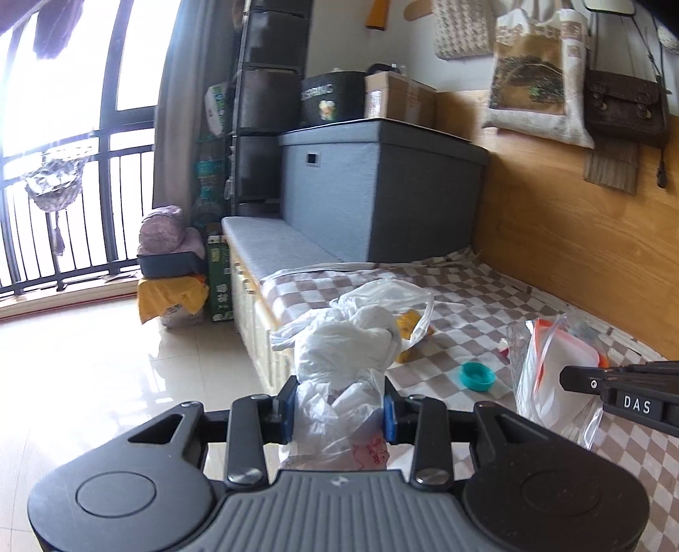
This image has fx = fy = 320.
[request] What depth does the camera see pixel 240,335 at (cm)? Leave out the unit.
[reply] 144.7
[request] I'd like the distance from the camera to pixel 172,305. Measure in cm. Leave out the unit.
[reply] 130.0
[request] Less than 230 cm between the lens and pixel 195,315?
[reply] yes
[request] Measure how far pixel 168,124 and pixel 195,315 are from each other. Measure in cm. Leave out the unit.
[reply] 107.9
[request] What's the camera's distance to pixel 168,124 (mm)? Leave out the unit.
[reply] 1338
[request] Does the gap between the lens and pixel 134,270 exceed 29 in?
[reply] yes
